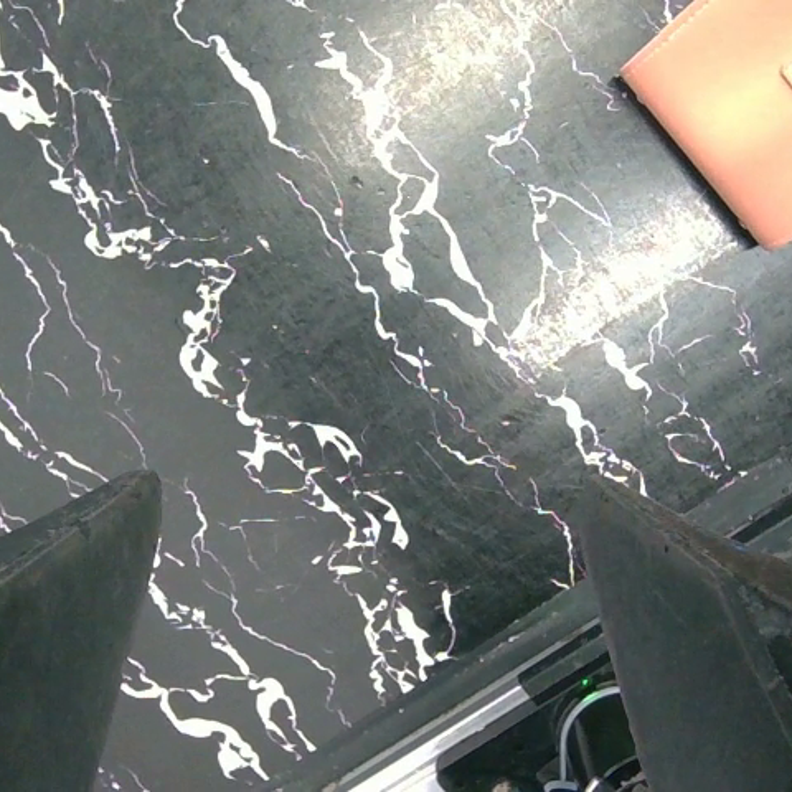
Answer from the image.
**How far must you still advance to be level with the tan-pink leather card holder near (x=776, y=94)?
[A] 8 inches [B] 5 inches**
A

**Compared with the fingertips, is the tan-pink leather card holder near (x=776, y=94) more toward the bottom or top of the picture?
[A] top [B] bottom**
A

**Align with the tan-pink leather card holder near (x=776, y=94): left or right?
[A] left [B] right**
B

